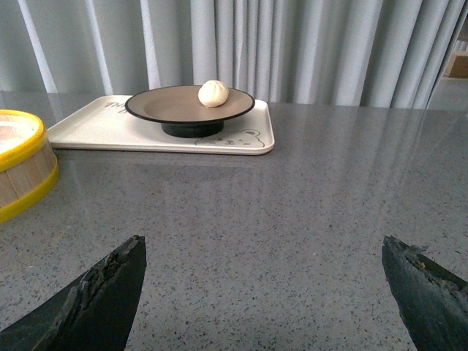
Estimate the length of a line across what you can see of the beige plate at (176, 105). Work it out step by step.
Actual span ≈ 22.4 cm
Opposite edges: (126, 104), (254, 104)
Span in pixels = 254 - 126 = 128 px
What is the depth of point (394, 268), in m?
0.093
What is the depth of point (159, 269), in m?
0.253
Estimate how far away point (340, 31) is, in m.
0.645
